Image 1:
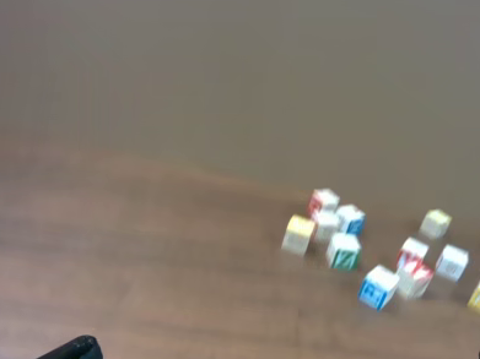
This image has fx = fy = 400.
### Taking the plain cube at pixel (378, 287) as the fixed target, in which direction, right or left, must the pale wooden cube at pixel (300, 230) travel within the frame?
Right.

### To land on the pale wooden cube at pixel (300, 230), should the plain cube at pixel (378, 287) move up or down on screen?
Up.

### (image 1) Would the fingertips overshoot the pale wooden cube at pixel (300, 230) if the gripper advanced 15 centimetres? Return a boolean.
False

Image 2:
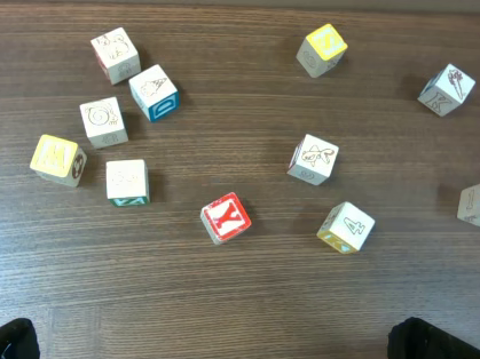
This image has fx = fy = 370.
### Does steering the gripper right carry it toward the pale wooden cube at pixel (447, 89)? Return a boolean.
True

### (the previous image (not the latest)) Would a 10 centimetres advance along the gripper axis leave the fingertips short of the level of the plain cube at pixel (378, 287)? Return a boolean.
True

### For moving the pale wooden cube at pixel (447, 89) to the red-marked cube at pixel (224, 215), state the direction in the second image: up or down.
Down.

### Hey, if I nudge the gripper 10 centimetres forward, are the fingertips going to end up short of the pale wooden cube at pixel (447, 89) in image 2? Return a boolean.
True

